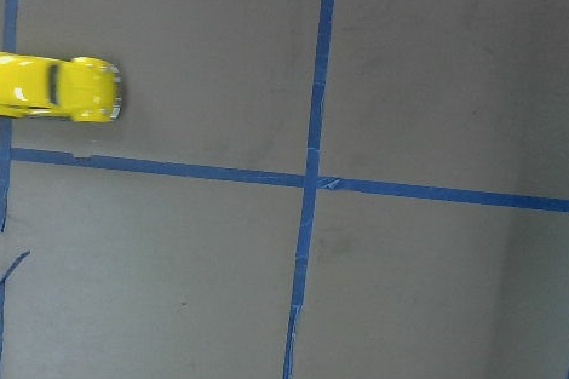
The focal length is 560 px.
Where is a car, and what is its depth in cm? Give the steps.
Pixel: (9, 85)
Opposite edges: (41, 116), (44, 57)
Apparent size = √((44 − 41)² + (116 − 57)²) = 59 px
Real size ≈ 4.4 cm
Depth = focal length × real size ÷ apparent size = 560 × 4.4 ÷ 59 = 41.8 cm
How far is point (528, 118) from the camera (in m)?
0.444
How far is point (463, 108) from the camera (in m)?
0.443
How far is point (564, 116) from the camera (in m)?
0.444
